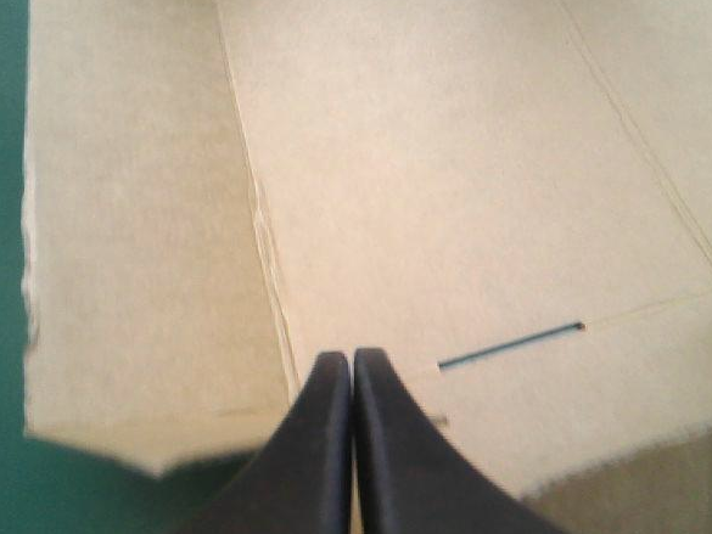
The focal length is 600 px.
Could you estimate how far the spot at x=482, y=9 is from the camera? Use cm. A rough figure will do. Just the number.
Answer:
32
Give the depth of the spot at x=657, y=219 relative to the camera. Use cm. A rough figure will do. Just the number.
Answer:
27
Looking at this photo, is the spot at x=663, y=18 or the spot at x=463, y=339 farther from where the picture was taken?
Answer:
spot at x=663, y=18
